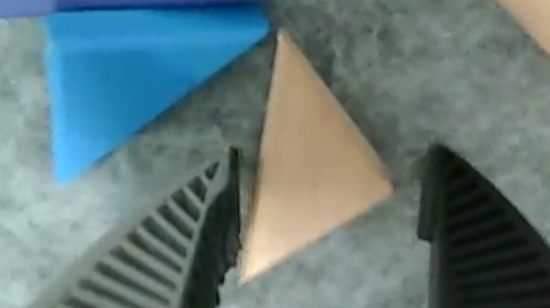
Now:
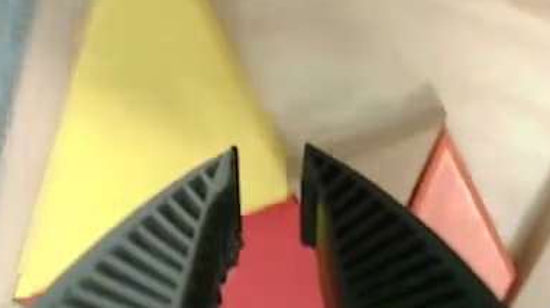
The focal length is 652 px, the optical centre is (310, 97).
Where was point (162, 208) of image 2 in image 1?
on the gripper
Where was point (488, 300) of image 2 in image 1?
on the gripper
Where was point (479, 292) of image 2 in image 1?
on the gripper
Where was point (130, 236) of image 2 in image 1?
on the gripper
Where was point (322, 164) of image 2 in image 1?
on the gripper
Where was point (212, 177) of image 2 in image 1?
on the gripper
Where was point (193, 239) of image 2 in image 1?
on the gripper
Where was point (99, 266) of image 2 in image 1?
on the gripper
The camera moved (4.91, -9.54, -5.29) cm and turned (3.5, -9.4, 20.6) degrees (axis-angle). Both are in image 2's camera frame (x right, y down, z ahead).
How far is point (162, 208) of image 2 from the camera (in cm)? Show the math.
Match in image 1: it moves with the camera, so can't triangulate
Depth by eye ~ 10.7 cm
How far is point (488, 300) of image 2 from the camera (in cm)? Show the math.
Match in image 1: it moves with the camera, so can't triangulate
Depth by eye ~ 8.9 cm
